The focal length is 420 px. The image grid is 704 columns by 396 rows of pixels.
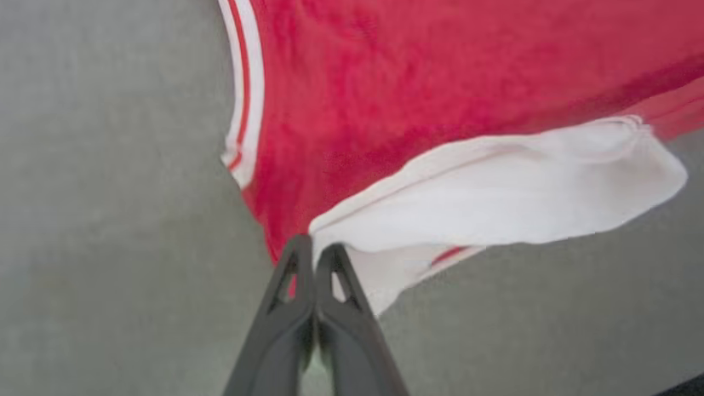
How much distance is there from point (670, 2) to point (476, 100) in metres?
0.121

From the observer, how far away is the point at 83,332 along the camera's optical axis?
213 mm

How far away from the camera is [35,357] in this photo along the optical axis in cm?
21.3

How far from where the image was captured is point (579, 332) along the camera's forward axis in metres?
0.229

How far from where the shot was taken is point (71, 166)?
0.735 ft

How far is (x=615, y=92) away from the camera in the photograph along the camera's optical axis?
22.2 cm

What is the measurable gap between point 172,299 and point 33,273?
0.083 meters

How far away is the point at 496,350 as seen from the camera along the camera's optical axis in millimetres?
227

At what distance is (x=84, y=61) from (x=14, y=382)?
0.601ft

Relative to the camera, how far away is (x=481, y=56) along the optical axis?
218 millimetres

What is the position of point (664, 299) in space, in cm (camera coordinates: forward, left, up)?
(23.1, -16.5, -5.3)

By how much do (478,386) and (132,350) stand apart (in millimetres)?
182

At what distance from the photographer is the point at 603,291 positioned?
23.0 centimetres

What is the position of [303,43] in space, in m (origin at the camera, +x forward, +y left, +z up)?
(0.213, 0.026, 0.081)

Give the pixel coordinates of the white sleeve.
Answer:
[511, 195]
